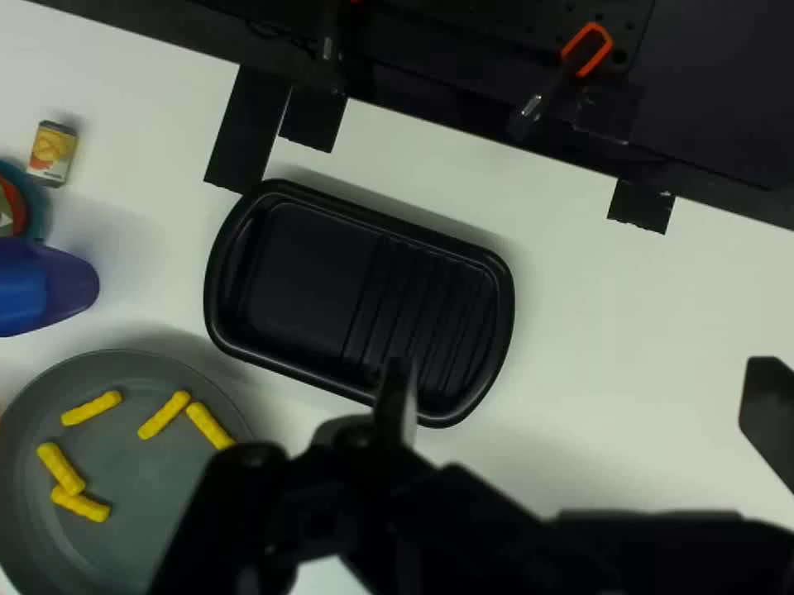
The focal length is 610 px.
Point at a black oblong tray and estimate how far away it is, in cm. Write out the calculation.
Location: (344, 290)
Opposite edges: (212, 251), (504, 354)
Span in pixels = sqrt((504 - 212)^2 + (354 - 251)^2) = 310 px
Actual span ≈ 26.0 cm
Distance from the camera = focal length * actual span / span in pixels = 610 * 26.0 / 310 = 51.2 cm
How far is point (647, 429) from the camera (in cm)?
51.4
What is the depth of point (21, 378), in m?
0.556
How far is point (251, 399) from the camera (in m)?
0.540
